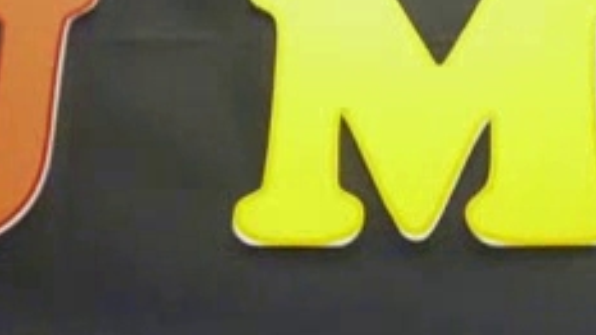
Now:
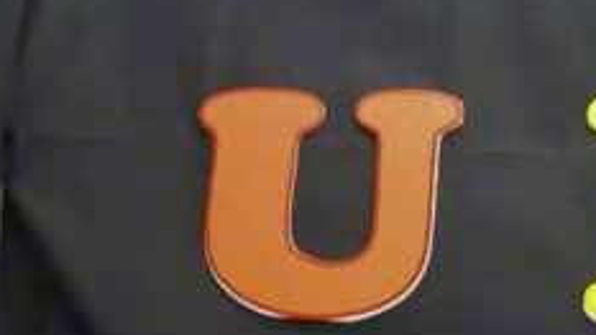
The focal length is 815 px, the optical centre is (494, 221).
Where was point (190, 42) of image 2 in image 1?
out of view
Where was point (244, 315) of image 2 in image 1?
out of view
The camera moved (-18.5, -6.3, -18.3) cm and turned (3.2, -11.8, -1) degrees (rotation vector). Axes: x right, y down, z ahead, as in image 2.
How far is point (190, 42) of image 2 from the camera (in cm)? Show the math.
Same point in image 1: out of view, so can't triangulate
Depth ≈ 94.3 cm
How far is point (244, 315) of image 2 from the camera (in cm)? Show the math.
Same point in image 1: out of view, so can't triangulate
Depth ≈ 88.6 cm
